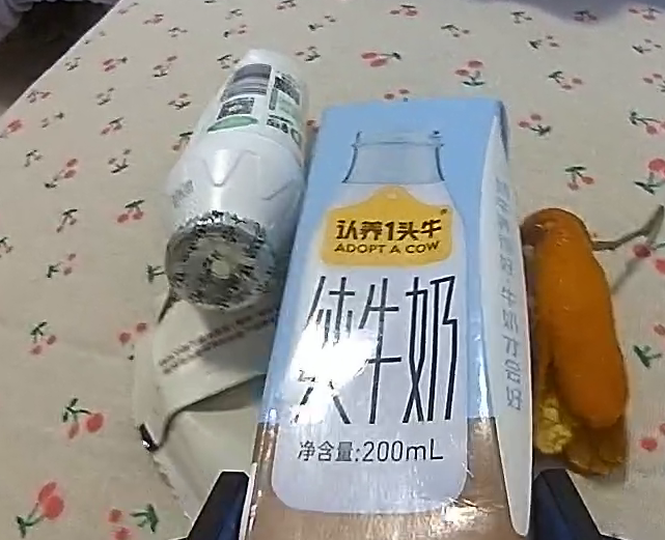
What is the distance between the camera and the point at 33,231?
Looks like 24 cm.
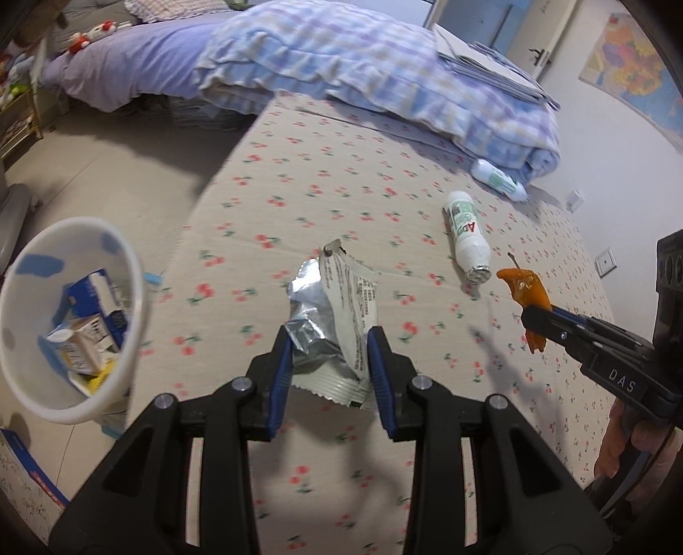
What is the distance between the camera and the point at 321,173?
Looks like 26 cm.
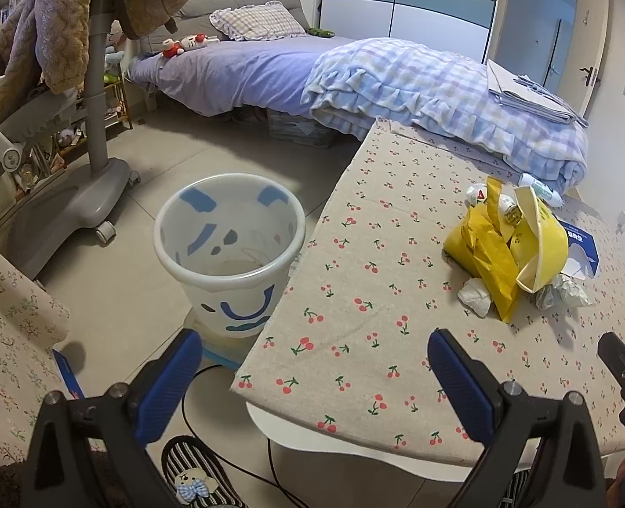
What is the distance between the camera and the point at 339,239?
Looks like 29 cm.
